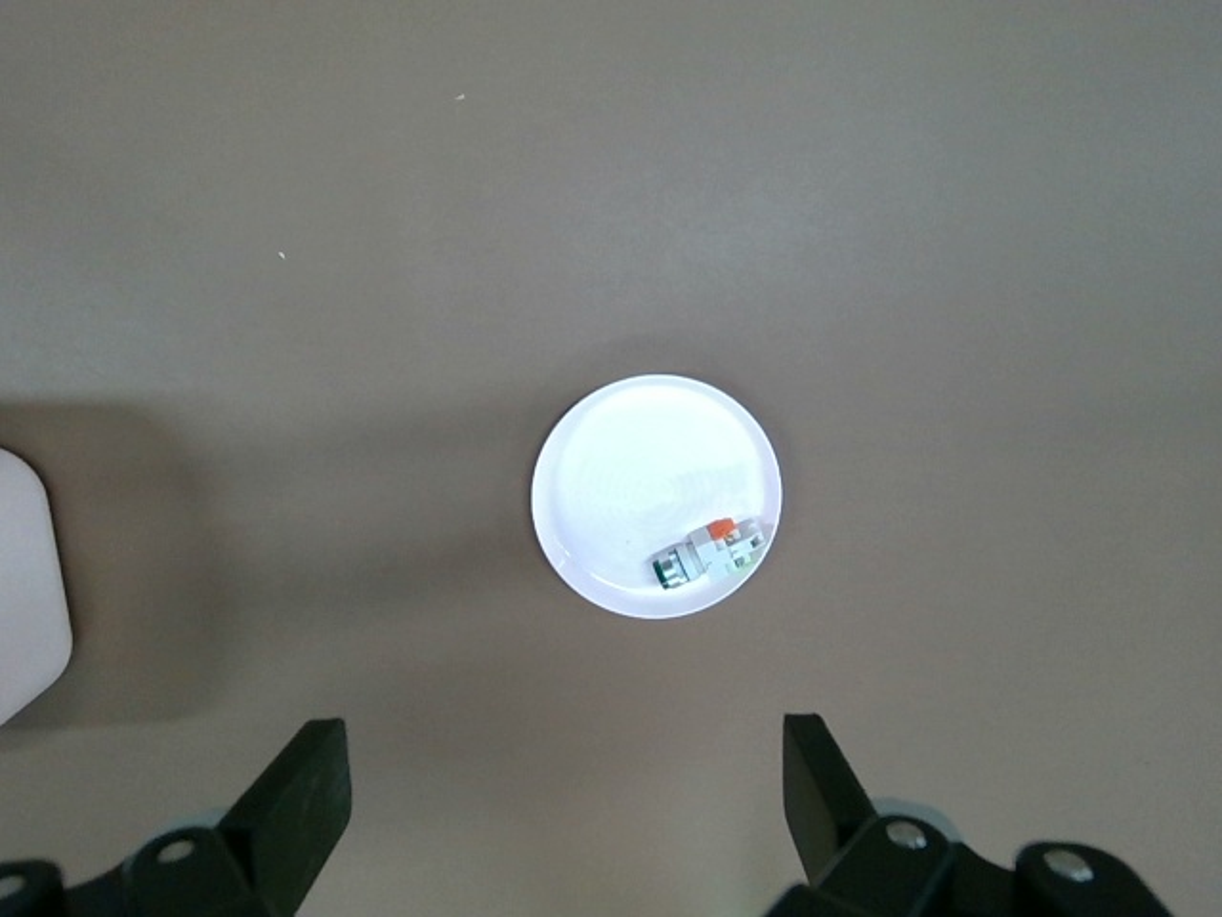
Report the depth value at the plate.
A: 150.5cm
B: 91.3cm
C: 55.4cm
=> C
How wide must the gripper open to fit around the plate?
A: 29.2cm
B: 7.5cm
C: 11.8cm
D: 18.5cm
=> D
